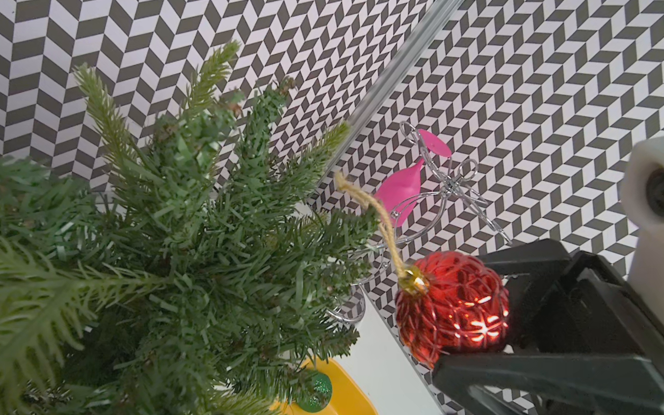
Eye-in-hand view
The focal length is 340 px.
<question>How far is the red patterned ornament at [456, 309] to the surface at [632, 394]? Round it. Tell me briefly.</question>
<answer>Approximately 7 cm.</answer>
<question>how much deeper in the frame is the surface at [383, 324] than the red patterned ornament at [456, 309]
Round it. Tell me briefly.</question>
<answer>The gap is 64 cm.</answer>
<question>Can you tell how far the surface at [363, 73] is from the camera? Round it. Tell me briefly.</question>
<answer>Depth: 71 cm.</answer>
